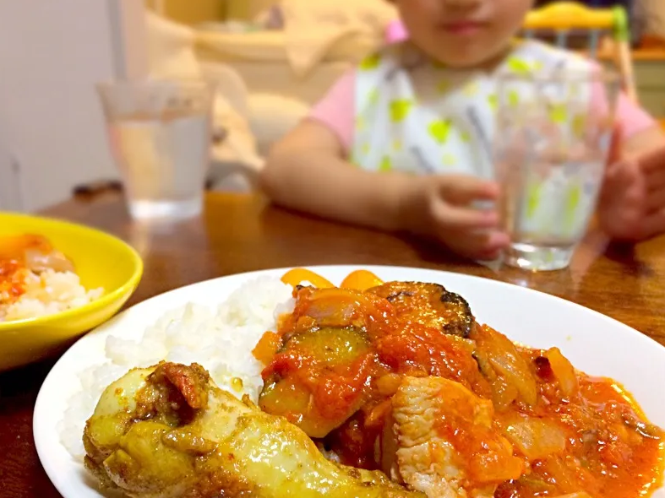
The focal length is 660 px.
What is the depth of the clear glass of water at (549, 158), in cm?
46.5
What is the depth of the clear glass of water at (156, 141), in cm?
54.8
